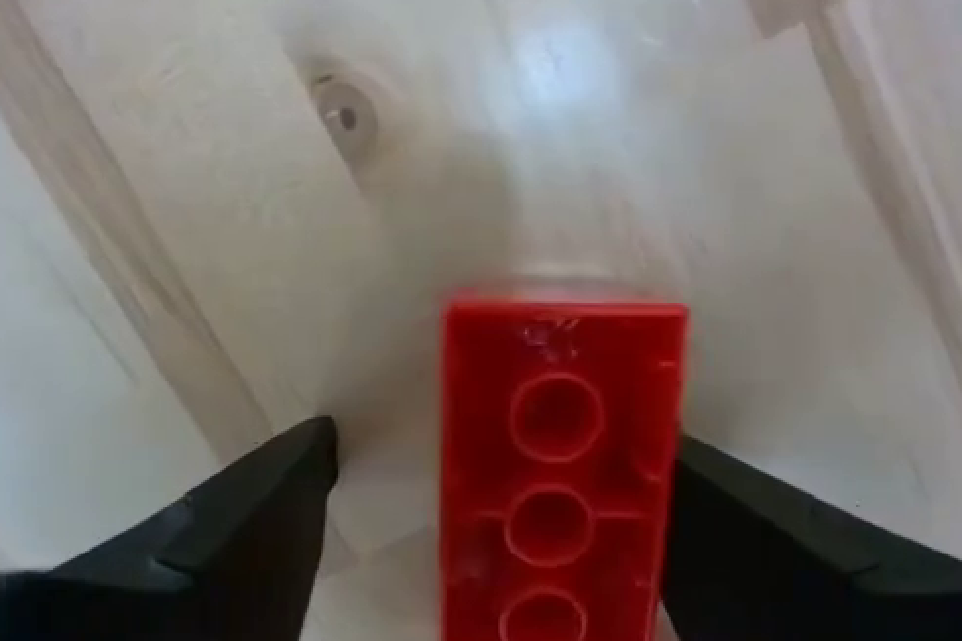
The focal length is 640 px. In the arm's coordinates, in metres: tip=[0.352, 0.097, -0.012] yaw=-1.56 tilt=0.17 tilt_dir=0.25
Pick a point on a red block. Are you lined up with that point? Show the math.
Red block: pixel (561, 366)
Going straight down, the gripper lands at: (479, 443)
Offset right in the picture ≈ 0.008 m
Offset up in the picture ≈ 0.021 m
Picture right, in the arm's axes = (cos(yaw), sin(yaw)) = (cos(-1.56), sin(-1.56)) = (0.011, -1.000)
Picture up, in the arm's axes = (-sin(yaw), cos(yaw)) = (1.000, 0.011)
Move = offset right × picture right + offset up × picture up = 0.008 × (0.011, -1.000) + 0.021 × (1.000, 0.011) = (0.021, -0.008) m
Goal = tip + move = (0.352, 0.097) + (0.021, -0.008) = (0.373, 0.089) m
Distance to move = √(0.021² + (-0.008)²) = 0.022 m
Lined up (within 0.02 m)? 0.022 ≥ 0.02, so no
